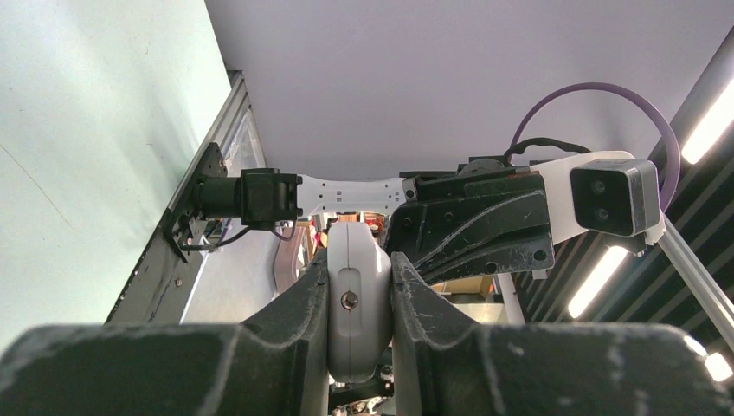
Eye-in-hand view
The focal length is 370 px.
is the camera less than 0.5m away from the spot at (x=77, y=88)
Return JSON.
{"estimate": true}
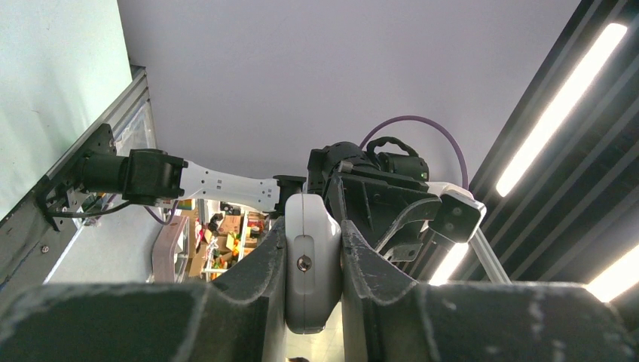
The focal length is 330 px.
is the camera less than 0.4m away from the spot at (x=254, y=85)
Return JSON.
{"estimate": false}
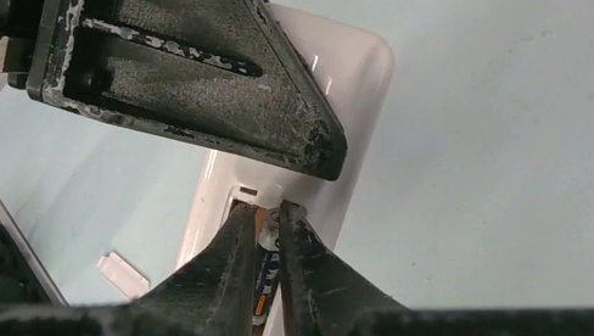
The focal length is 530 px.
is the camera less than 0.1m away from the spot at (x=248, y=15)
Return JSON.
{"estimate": false}
